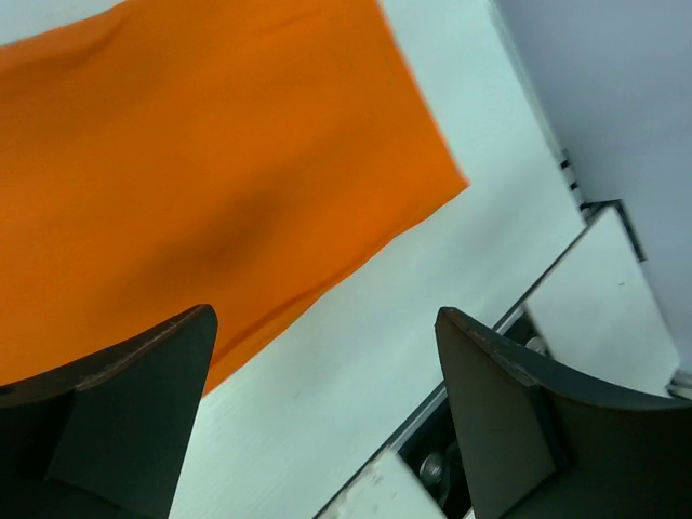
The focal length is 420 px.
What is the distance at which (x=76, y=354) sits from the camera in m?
0.254

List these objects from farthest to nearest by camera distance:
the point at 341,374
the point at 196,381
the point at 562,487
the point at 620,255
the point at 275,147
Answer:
1. the point at 620,255
2. the point at 341,374
3. the point at 275,147
4. the point at 196,381
5. the point at 562,487

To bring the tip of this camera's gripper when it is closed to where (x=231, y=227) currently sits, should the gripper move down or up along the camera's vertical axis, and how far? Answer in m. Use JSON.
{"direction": "up", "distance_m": 0.044}

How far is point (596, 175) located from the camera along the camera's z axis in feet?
1.638

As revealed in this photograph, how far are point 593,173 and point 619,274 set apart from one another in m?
0.126

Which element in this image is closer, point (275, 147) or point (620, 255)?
point (275, 147)

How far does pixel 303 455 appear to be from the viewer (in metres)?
0.340

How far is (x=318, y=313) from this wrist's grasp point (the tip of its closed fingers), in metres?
0.191

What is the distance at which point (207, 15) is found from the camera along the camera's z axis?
0.282m

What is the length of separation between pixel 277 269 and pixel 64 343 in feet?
0.460

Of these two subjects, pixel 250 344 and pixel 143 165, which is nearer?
pixel 143 165

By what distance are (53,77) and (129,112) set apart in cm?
4.2

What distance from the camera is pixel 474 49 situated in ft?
1.300

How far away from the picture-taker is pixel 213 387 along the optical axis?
302 mm

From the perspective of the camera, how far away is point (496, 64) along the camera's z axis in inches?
16.12

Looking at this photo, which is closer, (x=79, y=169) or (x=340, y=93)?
(x=79, y=169)

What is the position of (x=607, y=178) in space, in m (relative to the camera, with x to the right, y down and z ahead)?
(0.312, -0.103, 0.492)

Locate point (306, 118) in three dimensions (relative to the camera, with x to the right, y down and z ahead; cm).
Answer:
(-2.6, -11.1, 31.6)

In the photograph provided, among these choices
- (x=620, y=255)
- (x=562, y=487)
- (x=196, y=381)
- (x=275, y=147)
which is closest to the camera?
(x=562, y=487)

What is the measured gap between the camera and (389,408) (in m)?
0.375

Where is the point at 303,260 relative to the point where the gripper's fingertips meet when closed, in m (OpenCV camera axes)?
(-0.024, -0.022, 0.171)

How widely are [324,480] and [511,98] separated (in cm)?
39.9

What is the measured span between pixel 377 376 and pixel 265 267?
0.143 meters

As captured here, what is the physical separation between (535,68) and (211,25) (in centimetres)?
36.2

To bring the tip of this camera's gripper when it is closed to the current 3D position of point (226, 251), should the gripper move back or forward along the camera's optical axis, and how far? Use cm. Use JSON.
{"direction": "forward", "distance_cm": 14.2}

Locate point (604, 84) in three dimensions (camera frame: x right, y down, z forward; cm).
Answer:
(27.0, -18.6, 42.8)

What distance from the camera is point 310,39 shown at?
0.317 m
